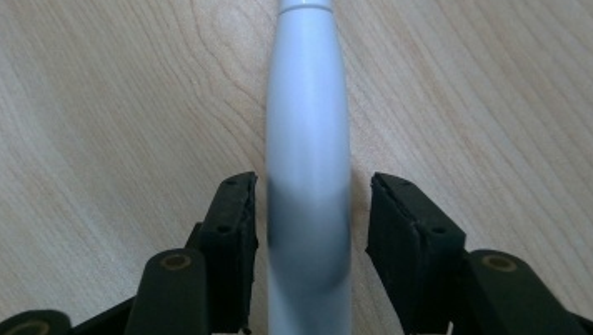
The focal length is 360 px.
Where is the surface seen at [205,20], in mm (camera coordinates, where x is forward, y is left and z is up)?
(114, 29, 46)

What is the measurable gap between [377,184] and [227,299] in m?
0.046

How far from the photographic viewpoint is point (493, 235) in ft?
0.400

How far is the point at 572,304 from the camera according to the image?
0.124 meters

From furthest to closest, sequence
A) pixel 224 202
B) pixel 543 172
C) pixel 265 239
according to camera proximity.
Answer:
pixel 543 172, pixel 265 239, pixel 224 202

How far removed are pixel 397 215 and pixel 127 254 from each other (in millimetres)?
87

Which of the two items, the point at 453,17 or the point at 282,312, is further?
the point at 453,17

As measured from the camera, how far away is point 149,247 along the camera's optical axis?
4.57 inches

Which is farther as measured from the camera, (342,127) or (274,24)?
(274,24)

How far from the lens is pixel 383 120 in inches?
4.66

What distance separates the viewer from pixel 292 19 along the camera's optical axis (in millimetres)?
87

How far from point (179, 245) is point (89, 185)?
35 mm

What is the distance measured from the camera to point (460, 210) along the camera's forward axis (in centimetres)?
12.1

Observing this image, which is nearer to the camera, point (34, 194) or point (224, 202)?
point (224, 202)

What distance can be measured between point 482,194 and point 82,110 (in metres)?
0.133

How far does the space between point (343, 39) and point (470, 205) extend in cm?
6.8

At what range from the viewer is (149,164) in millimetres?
115

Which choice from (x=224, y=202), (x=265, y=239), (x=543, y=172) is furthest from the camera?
(x=543, y=172)

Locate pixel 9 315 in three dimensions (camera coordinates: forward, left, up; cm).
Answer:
(11.4, 9.5, -4.9)

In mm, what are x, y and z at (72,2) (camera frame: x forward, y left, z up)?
(112, 70, 52)

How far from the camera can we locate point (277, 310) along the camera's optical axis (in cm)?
8.7

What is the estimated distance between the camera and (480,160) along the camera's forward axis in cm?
12.1

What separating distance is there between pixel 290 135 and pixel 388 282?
0.041 meters
